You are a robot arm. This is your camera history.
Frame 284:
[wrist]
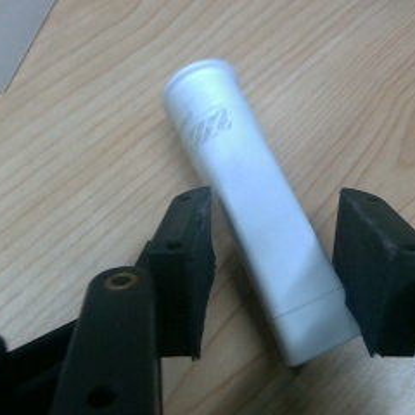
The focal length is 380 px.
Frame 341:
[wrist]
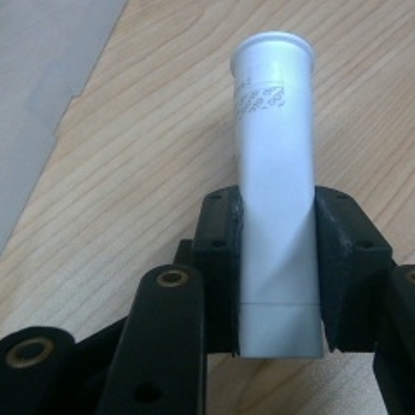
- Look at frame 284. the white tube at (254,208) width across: 1.6 cm.
